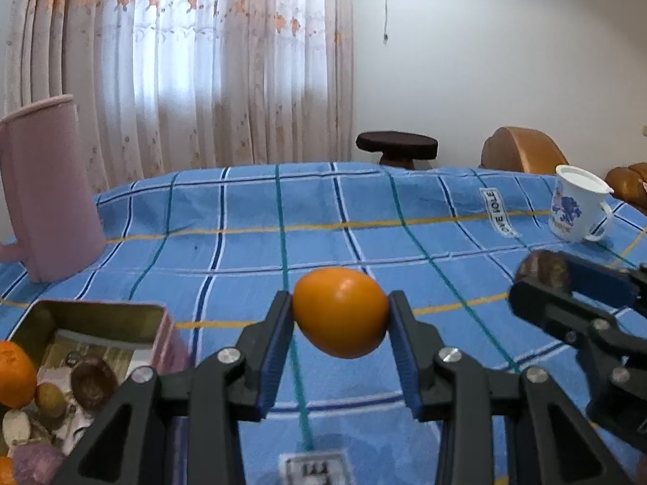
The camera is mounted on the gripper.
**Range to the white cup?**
32.3 centimeters.

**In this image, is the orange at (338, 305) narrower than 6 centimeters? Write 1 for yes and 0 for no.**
1

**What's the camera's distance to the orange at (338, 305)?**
10.0 centimeters.

